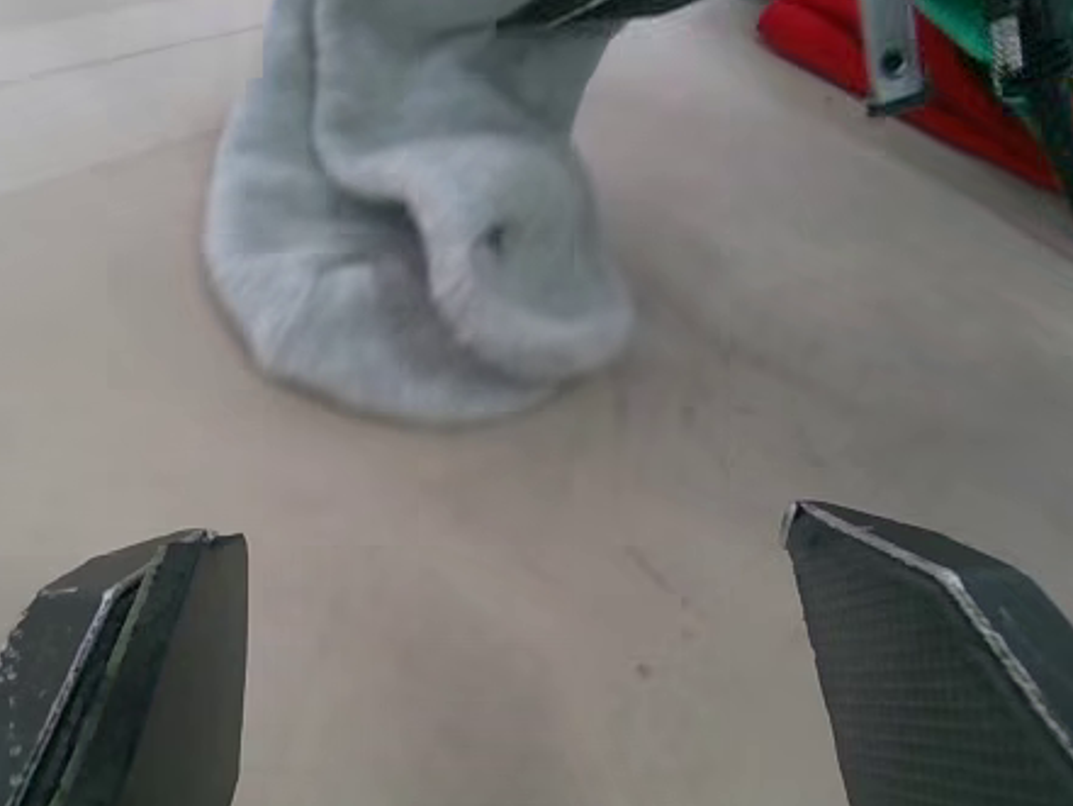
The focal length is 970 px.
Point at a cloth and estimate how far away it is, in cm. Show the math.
Pixel: (414, 142)
Edges: (216, 166), (581, 175)
Span in the image = √((581 − 216)² + (175 − 166)²) = 365 px
Physical span ≈ 8.7 cm
Depth = focal length × physical span / span in the image = 970 × 8.7 / 365 = 23.1 cm
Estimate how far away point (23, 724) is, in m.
0.063
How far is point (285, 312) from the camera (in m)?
0.211
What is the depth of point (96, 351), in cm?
19.5
